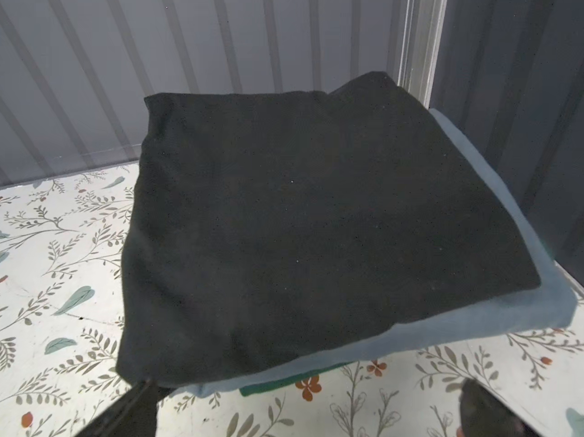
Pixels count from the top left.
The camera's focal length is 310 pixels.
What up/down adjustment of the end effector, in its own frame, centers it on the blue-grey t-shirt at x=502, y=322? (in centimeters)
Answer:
3 cm down
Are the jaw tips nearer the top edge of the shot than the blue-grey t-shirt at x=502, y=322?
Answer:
no
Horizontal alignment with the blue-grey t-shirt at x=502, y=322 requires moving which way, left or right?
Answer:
right
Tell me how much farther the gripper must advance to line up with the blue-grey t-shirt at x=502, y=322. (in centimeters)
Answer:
approx. 7 cm
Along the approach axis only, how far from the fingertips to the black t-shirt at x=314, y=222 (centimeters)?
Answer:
approx. 10 cm
